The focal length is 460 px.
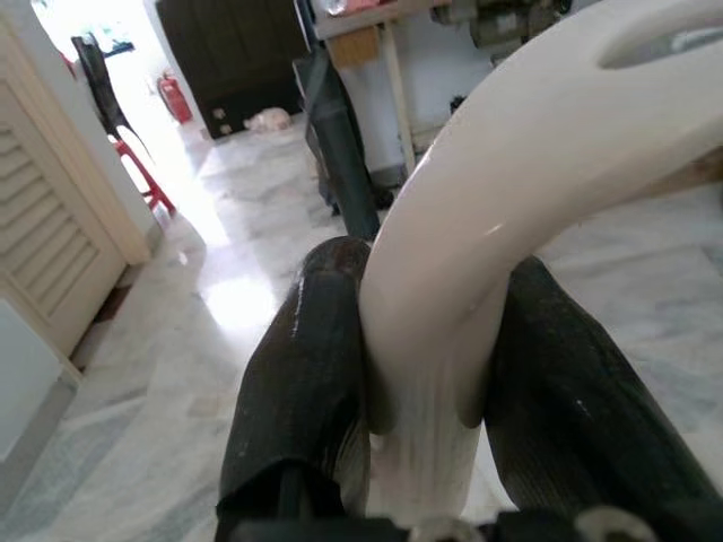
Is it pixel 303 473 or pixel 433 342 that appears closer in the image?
pixel 433 342

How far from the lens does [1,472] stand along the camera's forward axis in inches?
41.68

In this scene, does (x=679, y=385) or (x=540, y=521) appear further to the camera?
(x=679, y=385)

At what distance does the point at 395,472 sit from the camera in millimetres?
83

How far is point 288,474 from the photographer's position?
8.2 centimetres

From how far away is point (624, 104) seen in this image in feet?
0.236

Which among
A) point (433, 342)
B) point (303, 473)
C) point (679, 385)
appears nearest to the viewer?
point (433, 342)

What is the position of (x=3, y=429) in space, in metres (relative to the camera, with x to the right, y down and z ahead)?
(-0.859, 0.397, 1.090)

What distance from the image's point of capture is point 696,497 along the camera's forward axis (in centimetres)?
7.4

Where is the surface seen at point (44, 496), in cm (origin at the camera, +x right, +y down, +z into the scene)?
(-74.3, 54.2, 106.2)

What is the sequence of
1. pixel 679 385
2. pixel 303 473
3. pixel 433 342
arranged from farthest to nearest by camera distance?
pixel 679 385 → pixel 303 473 → pixel 433 342

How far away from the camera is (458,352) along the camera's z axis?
0.063m

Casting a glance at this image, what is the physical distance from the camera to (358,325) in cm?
6.7

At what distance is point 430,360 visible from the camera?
0.206ft

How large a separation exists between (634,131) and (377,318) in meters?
0.049

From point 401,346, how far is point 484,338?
0.038ft

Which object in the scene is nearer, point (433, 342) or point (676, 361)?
point (433, 342)

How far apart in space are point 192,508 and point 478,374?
1075 mm

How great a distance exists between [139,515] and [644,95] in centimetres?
117.1

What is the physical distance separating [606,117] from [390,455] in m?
0.067

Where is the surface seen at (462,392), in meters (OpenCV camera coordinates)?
(0.015, 0.019, 0.069)

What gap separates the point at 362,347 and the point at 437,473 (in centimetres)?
3.7

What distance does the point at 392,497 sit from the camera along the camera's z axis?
3.44 inches
